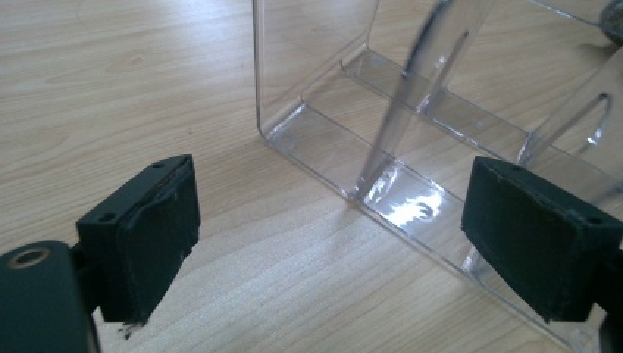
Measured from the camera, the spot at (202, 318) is 15.6 centimetres away.
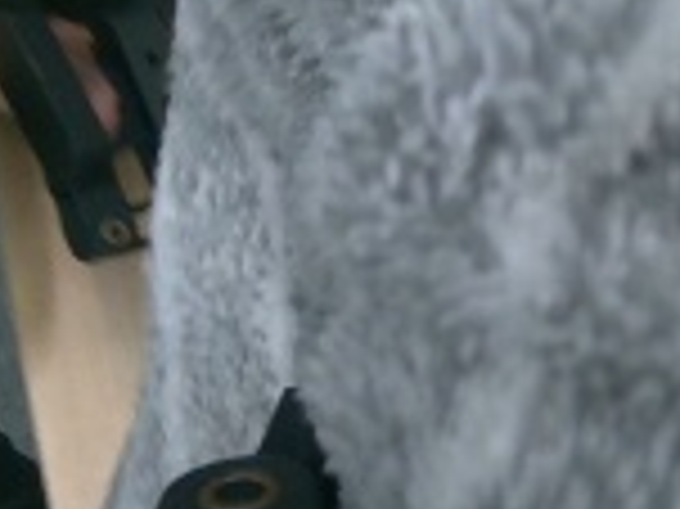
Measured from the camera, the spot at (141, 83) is 22.0 centimetres away.
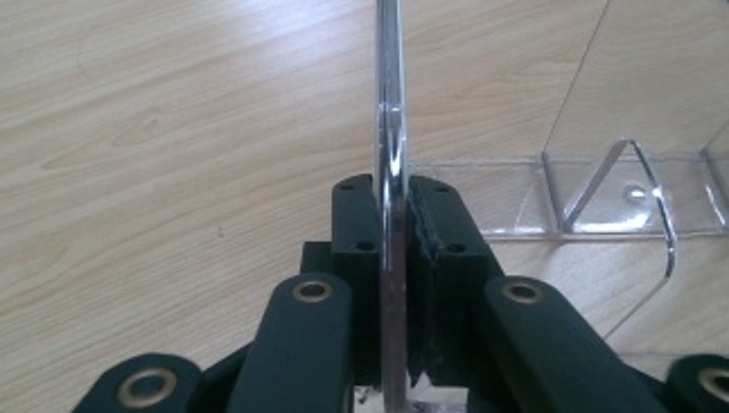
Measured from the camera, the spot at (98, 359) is 20.5 centimetres away.
